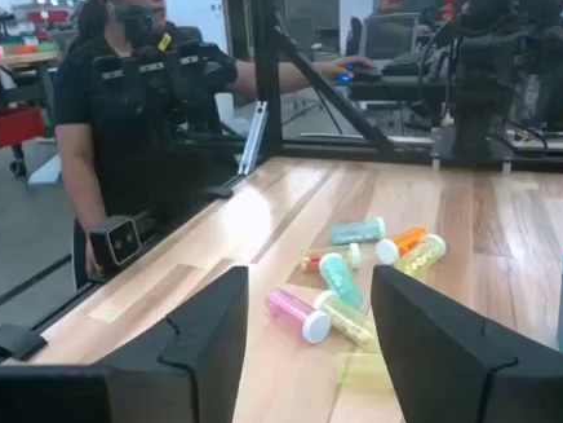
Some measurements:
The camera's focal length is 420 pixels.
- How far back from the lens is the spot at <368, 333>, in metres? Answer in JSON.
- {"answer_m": 0.359}
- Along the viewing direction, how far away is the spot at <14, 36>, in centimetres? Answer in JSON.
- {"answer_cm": 302.9}
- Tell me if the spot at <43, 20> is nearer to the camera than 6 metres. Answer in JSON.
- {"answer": true}
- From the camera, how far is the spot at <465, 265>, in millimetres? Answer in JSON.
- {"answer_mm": 443}
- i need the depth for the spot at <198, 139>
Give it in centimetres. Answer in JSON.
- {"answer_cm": 90.7}
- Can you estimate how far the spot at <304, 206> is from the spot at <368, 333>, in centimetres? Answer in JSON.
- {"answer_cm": 27.5}
